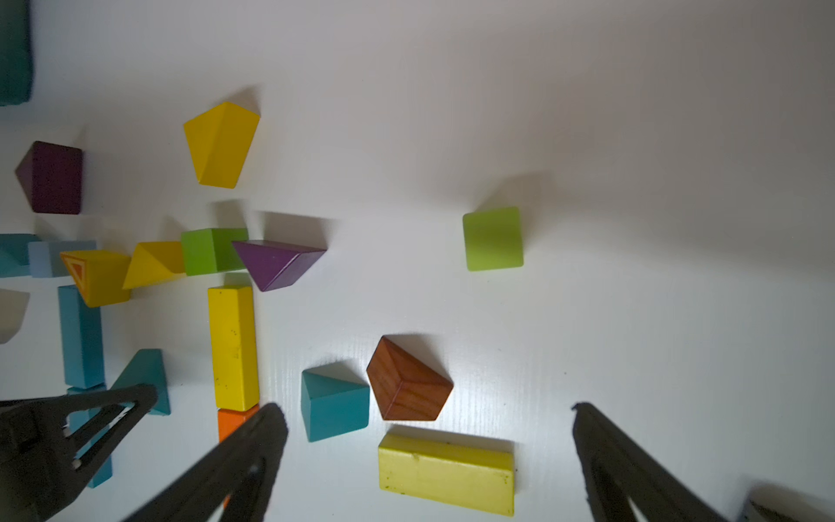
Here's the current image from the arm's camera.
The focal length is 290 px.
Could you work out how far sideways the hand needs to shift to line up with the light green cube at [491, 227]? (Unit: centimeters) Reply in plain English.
About 4 centimetres right.

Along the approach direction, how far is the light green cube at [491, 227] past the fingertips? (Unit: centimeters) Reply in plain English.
8 centimetres from the fingertips.

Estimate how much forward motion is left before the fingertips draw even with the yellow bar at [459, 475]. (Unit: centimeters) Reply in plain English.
The yellow bar at [459, 475]: 5 centimetres.

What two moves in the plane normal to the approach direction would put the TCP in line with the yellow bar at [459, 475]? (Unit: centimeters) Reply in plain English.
Slide 2 centimetres right and 11 centimetres down.

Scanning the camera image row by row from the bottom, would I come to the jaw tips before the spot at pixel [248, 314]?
Yes.

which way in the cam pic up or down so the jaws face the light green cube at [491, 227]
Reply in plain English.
Nudge it up.

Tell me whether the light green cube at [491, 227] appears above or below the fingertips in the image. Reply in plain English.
In the image, the light green cube at [491, 227] is above the fingertips.

